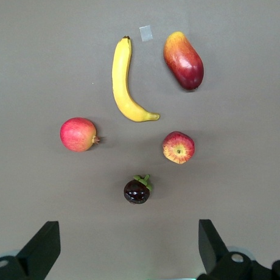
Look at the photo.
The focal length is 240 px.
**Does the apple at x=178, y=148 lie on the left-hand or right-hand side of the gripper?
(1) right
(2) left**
(1) right

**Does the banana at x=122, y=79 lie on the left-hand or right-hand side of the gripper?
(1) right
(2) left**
(2) left

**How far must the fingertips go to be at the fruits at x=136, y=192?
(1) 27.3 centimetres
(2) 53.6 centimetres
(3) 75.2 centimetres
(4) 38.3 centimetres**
(4) 38.3 centimetres

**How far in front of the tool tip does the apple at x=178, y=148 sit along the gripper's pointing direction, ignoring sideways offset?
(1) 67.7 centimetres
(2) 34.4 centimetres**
(2) 34.4 centimetres

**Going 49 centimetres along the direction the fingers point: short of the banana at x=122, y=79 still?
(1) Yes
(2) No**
(2) No

